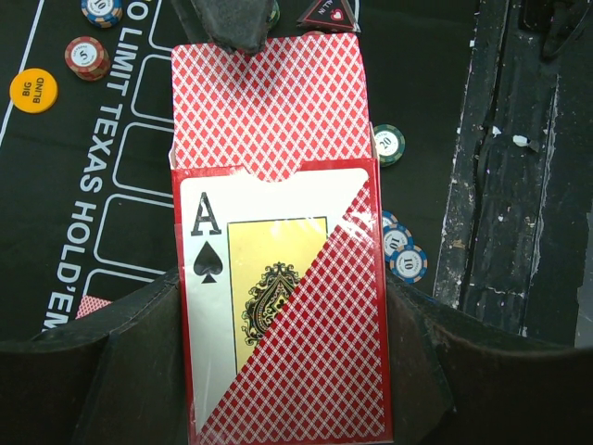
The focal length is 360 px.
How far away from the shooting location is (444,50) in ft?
1.327

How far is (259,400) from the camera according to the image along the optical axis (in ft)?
0.295

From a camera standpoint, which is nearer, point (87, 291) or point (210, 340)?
point (210, 340)

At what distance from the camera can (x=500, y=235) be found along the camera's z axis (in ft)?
1.272

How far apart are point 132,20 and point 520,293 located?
0.512 metres

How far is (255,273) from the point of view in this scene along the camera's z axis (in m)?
0.110

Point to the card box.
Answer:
[306, 324]

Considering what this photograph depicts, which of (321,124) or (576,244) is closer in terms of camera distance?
(321,124)

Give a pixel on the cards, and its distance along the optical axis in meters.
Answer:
[269, 102], 0.115 meters

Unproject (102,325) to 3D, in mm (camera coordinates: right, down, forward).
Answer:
(-41, 22, 78)

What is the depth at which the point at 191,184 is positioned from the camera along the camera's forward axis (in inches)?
4.37

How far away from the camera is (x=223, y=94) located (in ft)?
0.376

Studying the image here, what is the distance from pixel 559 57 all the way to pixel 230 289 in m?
0.489

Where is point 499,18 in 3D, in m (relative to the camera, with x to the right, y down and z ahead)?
(0.242, -0.239, 0.413)

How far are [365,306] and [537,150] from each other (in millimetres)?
396

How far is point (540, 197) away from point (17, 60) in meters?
0.587

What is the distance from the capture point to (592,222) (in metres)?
0.389

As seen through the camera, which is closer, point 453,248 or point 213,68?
point 213,68

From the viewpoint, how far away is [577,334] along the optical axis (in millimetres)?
376
